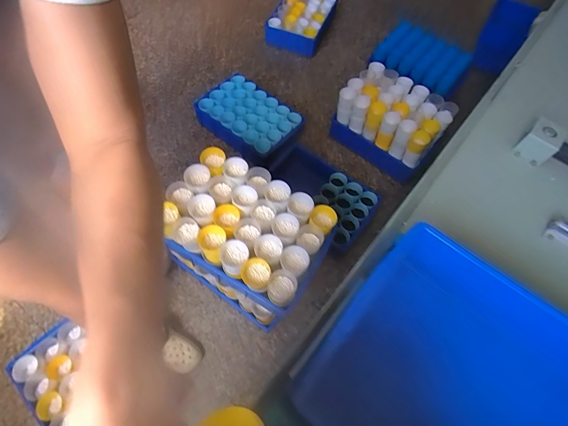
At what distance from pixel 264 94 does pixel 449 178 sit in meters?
0.802

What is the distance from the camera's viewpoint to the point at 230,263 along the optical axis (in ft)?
2.361

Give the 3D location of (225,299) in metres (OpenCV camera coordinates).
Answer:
(-0.175, 0.259, 0.967)

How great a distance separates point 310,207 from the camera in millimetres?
782

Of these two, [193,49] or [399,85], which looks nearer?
[399,85]

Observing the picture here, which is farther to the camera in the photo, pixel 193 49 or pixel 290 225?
pixel 193 49

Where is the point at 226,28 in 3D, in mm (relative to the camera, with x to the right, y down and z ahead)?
(-290, -920, 1648)

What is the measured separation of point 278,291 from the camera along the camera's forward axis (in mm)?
708

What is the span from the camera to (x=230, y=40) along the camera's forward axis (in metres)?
1.590

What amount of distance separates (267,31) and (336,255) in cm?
110.5

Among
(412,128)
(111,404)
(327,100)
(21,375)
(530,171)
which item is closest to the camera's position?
(111,404)

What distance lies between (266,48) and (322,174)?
0.794 m

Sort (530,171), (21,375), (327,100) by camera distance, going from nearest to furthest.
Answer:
(530,171) < (21,375) < (327,100)

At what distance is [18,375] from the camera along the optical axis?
0.819 meters

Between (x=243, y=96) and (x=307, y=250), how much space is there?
819mm

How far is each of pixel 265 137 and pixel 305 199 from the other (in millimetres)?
541

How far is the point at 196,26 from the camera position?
165.1 cm

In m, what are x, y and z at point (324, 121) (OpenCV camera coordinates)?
(0.170, -0.386, 1.405)

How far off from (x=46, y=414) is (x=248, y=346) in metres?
0.533

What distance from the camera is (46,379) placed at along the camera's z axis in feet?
2.768

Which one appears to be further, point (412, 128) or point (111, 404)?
point (412, 128)

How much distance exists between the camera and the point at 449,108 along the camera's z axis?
114.2cm

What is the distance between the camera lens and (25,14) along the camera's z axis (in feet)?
0.662
